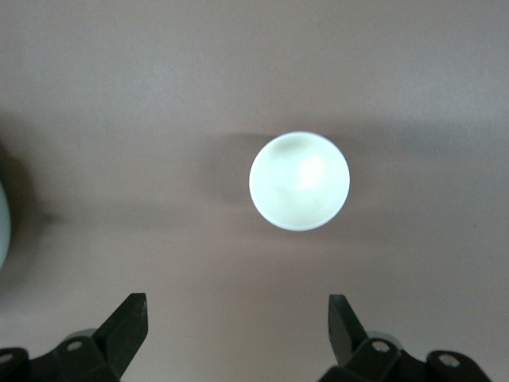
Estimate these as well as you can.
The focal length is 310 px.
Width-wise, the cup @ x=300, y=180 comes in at 78 millimeters.
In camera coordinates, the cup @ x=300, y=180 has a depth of 306 millimeters.
